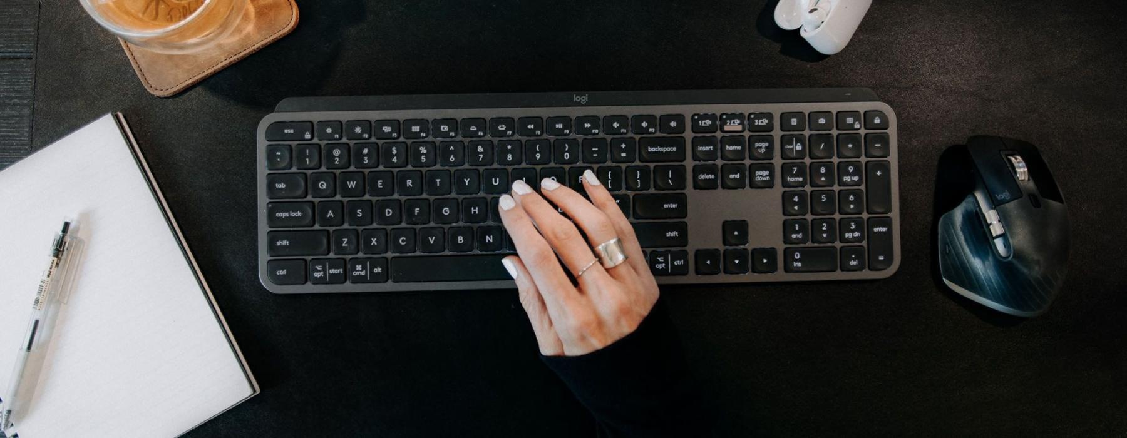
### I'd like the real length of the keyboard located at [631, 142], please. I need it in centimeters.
43.8 cm.

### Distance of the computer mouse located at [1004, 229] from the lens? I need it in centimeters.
46.7 cm.

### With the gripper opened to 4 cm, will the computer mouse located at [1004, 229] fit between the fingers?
Nope.

